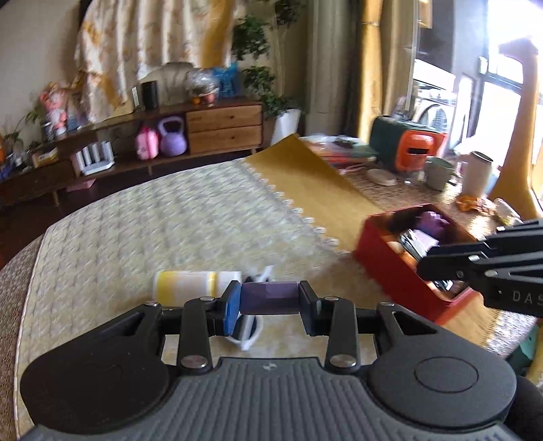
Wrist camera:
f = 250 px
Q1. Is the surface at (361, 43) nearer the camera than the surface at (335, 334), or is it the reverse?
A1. Should be the surface at (335, 334).

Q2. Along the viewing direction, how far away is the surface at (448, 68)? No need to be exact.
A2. Its depth is about 150cm.

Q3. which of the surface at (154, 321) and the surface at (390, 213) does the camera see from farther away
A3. My answer is the surface at (390, 213).

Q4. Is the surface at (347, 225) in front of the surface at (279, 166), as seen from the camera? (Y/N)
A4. Y.

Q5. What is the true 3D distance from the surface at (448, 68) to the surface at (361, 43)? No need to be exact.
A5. My estimate is 104cm.

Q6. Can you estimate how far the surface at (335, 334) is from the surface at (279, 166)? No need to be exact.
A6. About 61cm.

